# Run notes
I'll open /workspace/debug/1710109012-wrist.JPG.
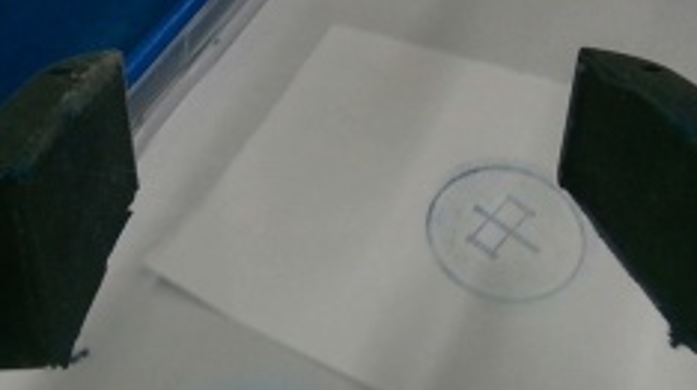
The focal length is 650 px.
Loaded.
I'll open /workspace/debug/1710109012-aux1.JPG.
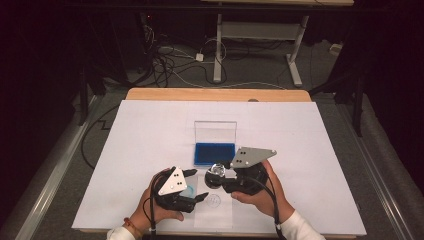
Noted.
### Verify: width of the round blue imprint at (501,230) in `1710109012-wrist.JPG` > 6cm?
No

